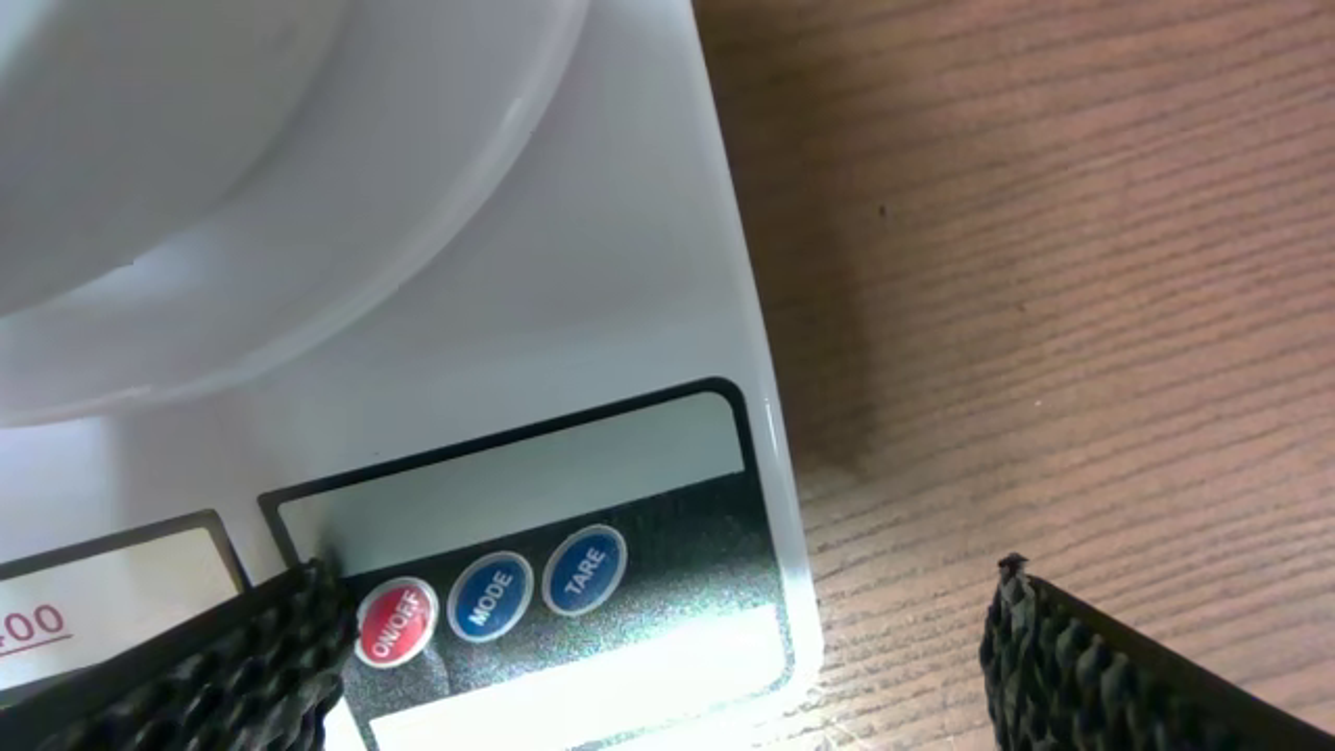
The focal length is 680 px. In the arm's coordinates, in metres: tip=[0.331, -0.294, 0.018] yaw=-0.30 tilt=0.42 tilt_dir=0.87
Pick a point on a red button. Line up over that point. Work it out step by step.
Red button: pixel (399, 618)
Where the gripper would land: (657, 592)
Gap right in the image ~ -0.038 m
Gap up in the image ~ -0.002 m
Image right, in the arm's axes = (cos(yaw), sin(yaw)) = (cos(-0.30), sin(-0.30)) = (0.955, -0.296)
Image up, in the arm's axes = (-sin(yaw), cos(yaw)) = (0.296, 0.955)
Move = gap right * image right + gap up * image up = -0.038 * (0.955, -0.296) + (-0.002) * (0.296, 0.955) = (-0.037, 0.009) m
New position = tip + move = (0.331, -0.294) + (-0.037, 0.009) = (0.294, -0.285) m
Distance to move = sqrt((-0.037)**2 + 0.009**2) = 0.038 m
Already lined up (within 0.02 m)? 0.038 >= 0.02, so no
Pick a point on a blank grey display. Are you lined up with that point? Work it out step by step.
Blank grey display: pixel (522, 470)
Where the gripper would land: (657, 592)
Gap right in the image ~ -0.020 m
Gap up in the image ~ 0.020 m
Image right, in the arm's axes = (cos(yaw), sin(yaw)) = (cos(-0.30), sin(-0.30)) = (0.955, -0.296)
Image up, in the arm's axes = (-sin(yaw), cos(yaw)) = (0.296, 0.955)
Move = gap right * image right + gap up * image up = -0.020 * (0.955, -0.296) + 0.020 * (0.296, 0.955) = (-0.013, 0.025) m
New position = tip + move = (0.331, -0.294) + (-0.013, 0.025) = (0.318, -0.269) m
Distance to move = sqrt((-0.013)**2 + 0.025**2) = 0.028 m
Lined up (within 0.02 m)? 0.028 >= 0.02, so no
